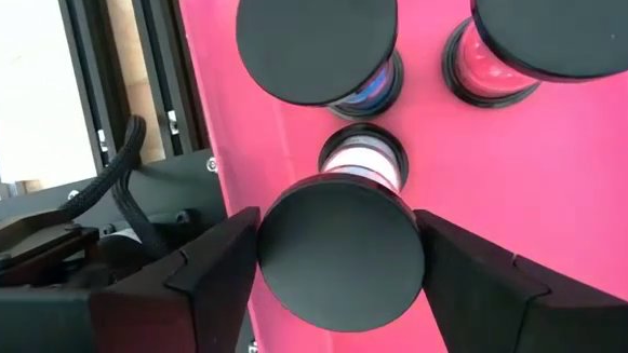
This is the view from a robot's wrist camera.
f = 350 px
Side offset from my fingertips to the shallow pink-red plastic tray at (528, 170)?
Answer:
right by 10.0 cm
What's the approach distance from the fingertips to the shallow pink-red plastic tray?
Answer:
6.2 cm
